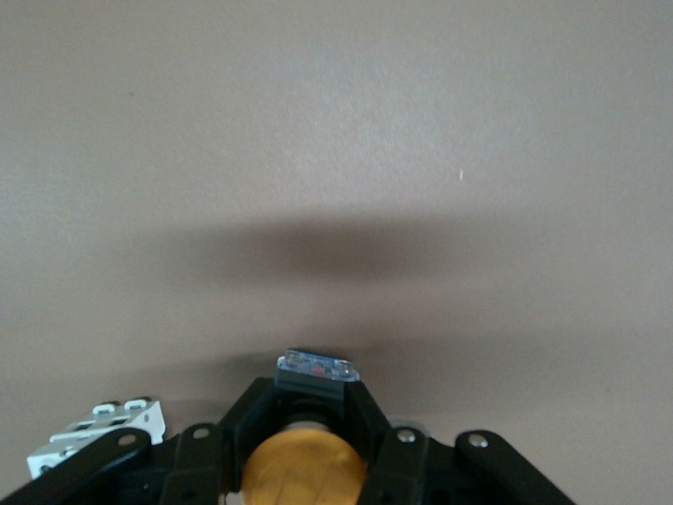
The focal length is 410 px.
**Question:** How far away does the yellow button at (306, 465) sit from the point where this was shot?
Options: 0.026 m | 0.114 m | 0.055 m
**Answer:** 0.114 m

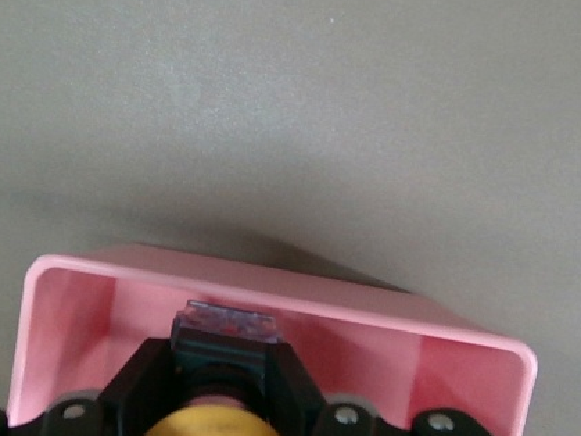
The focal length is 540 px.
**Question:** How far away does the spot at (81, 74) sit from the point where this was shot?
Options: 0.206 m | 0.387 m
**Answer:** 0.206 m

